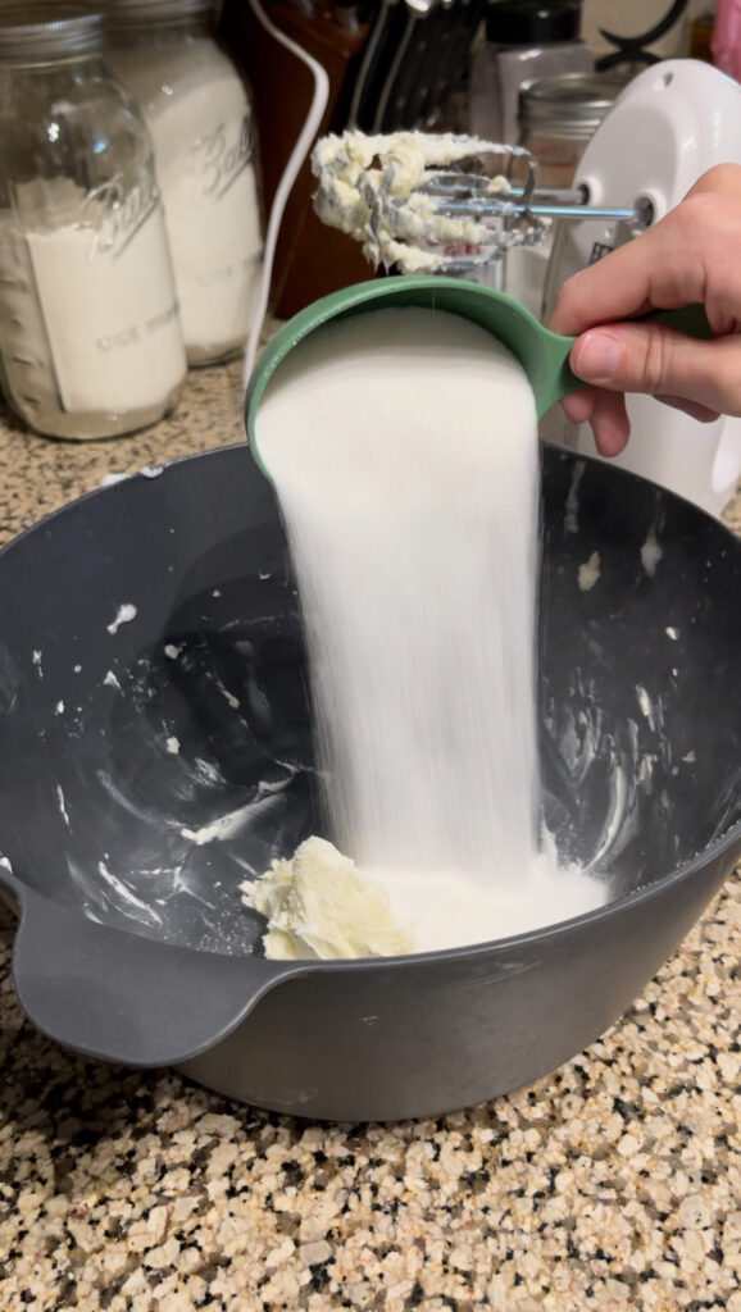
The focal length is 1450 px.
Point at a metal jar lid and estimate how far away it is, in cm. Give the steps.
Position in the image: (569, 101)
Opposite edges: (519, 110), (626, 85)
Apparent size = sqrt((626 - 519)^2 + (110 - 85)^2) = 110 px
Real size ≈ 5.9 cm
Depth = focal length * real size / apparent size = 1450 * 5.9 / 110 = 77.8 cm
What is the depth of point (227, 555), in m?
0.66
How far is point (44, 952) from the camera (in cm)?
41.7
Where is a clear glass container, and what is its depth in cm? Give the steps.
Position in the image: (558, 162)
Opposite edges: (523, 304), (576, 72)
Apparent size = sqrt((576 - 523)^2 + (304 - 72)^2) = 238 px
Real size ≈ 13.0 cm
Depth = focal length * real size / apparent size = 1450 * 13.0 / 238 = 79.2 cm
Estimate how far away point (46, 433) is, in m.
0.81
